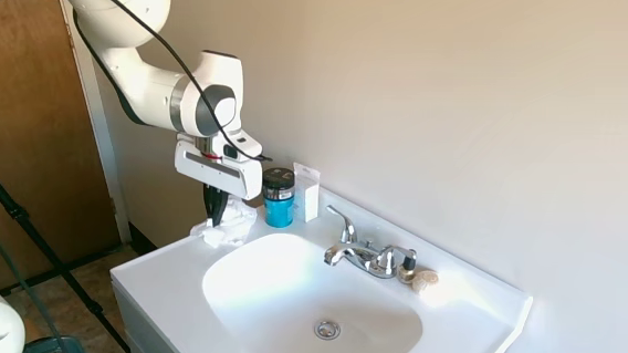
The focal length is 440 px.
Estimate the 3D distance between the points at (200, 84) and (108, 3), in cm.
22.1
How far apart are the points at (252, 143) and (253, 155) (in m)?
0.03
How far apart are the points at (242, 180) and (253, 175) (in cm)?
2.4
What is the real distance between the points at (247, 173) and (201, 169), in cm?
12.1
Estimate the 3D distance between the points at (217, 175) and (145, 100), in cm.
20.4
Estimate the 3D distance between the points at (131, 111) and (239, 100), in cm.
18.7
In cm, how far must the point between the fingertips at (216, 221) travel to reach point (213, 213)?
3.0
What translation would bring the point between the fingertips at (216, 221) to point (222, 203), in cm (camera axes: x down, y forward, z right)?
-3.8, -3.4, 2.1
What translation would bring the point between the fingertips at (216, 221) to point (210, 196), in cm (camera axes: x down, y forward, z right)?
-5.1, -3.8, -0.3
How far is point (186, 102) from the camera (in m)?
0.68
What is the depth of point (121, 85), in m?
0.67
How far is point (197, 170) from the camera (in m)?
0.88
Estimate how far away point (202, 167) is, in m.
0.87
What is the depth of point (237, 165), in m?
0.81
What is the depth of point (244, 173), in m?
0.81
